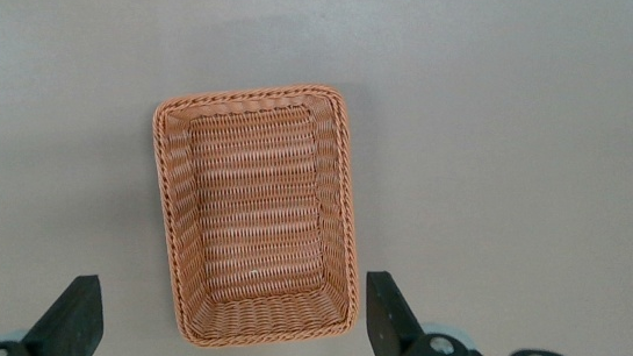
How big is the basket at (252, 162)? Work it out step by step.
True size ≈ 33.5 cm
Edges: (247, 91), (269, 341)
Size in the image = √((269 − 247)² + (341 − 91)²) = 251 px
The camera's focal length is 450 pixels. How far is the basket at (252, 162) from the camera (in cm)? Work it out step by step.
Distance = focal length × true size ÷ size in the image = 450 × 33.5 ÷ 251 = 60.1 cm
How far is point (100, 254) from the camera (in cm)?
64.8
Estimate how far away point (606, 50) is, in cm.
61.0
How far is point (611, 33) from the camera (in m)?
0.607
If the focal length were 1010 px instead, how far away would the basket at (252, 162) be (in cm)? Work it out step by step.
Distance = focal length × true size ÷ size in the image = 1010 × 33.5 ÷ 251 = 134.8 cm
